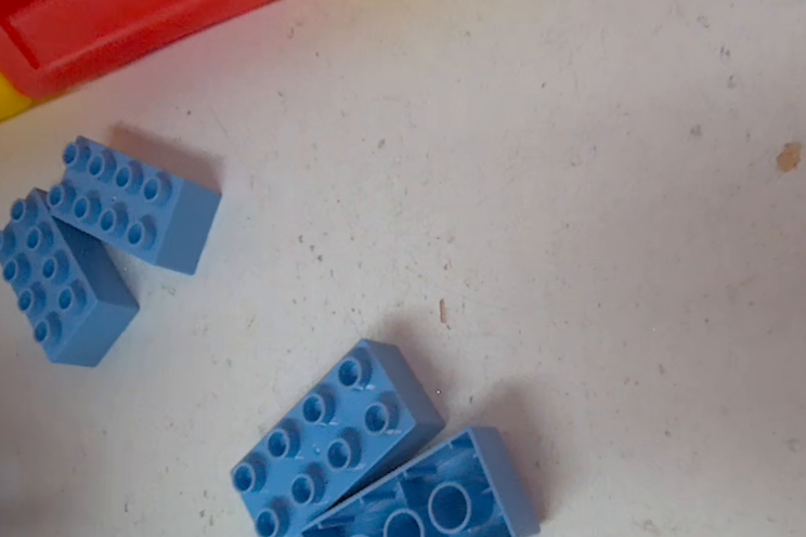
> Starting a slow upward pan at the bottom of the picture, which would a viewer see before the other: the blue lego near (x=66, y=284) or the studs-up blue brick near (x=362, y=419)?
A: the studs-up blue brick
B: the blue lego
A
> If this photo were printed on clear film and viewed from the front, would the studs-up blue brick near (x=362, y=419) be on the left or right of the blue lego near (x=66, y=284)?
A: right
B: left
A
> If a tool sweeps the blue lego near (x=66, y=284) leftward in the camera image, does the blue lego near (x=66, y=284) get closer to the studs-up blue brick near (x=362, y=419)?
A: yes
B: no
B
